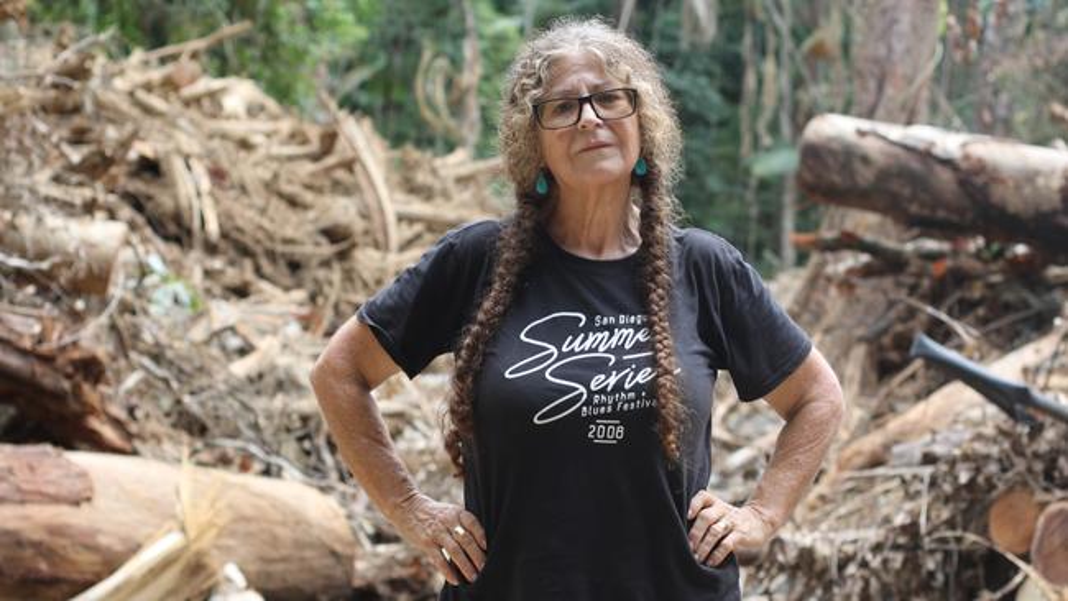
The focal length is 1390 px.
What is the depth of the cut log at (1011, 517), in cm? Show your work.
Opposite edges: (1015, 487), (1015, 554)
Real size ≈ 23.6 cm
Size in pixels = 554 − 487 = 67 px
Distance from the camera = focal length × real size / size in pixels = 1390 × 23.6 / 67 = 489.6 cm
